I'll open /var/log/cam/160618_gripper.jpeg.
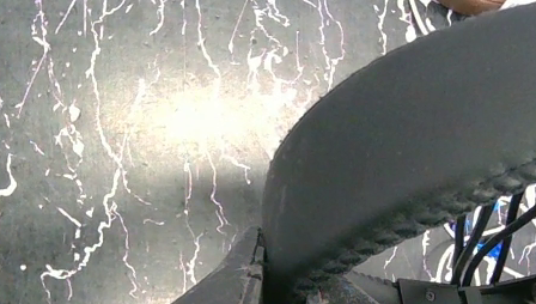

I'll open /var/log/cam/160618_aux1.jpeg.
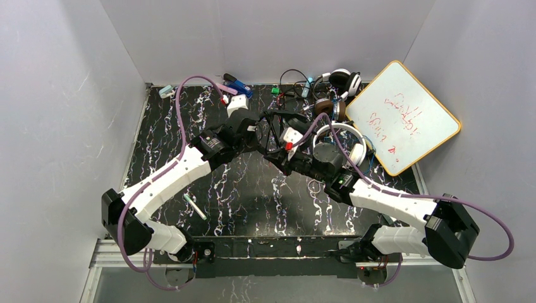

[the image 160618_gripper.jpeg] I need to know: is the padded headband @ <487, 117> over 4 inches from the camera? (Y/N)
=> N
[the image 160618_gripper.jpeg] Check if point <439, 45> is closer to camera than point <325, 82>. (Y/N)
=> Y
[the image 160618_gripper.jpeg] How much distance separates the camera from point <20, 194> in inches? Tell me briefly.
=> I'd say 13 inches.
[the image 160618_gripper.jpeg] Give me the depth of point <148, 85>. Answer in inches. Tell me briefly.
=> 14 inches, roughly.
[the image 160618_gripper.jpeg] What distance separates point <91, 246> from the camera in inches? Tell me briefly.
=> I'd estimate 13 inches.
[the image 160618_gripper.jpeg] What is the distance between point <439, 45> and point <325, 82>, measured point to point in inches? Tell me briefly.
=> roughly 12 inches
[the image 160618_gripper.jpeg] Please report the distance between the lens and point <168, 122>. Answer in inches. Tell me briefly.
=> Looks like 14 inches.
